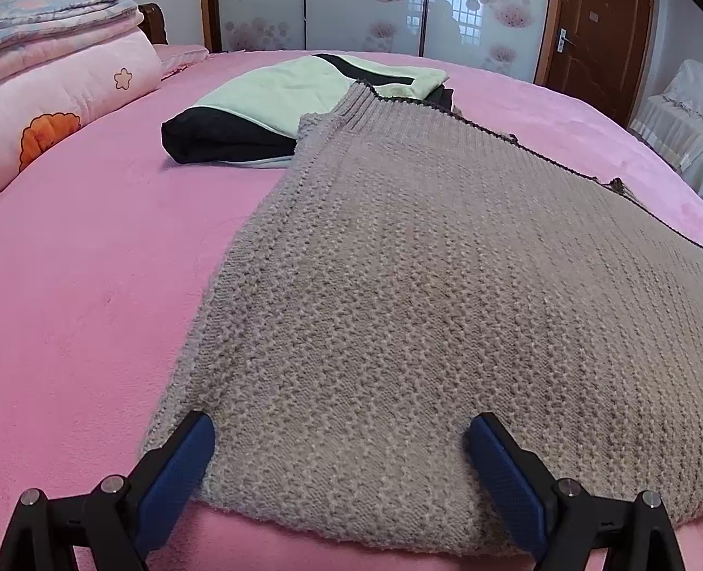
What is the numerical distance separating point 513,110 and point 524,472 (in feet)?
2.270

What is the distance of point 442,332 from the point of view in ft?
0.401

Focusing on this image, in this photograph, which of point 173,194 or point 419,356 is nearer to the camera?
point 419,356

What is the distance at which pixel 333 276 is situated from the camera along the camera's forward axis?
135mm

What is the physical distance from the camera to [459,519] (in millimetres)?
79

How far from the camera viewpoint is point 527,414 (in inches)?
3.98

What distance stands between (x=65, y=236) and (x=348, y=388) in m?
0.273

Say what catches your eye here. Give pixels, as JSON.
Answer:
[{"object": "frosted wardrobe doors", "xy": [367, 7]}]

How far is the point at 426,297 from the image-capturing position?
0.131 m

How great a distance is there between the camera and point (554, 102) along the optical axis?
2.651 feet

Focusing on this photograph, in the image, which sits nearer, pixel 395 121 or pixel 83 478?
pixel 83 478

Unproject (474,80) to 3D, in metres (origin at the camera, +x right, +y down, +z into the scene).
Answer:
(0.358, -0.607, 0.790)

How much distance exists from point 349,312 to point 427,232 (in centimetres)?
6.0

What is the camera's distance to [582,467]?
0.086 m

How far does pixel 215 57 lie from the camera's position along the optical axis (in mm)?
1131

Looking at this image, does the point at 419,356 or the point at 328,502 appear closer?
the point at 328,502

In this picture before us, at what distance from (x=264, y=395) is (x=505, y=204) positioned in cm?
17.6

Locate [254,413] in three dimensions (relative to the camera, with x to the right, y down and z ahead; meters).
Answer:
(-0.032, 0.042, 0.101)
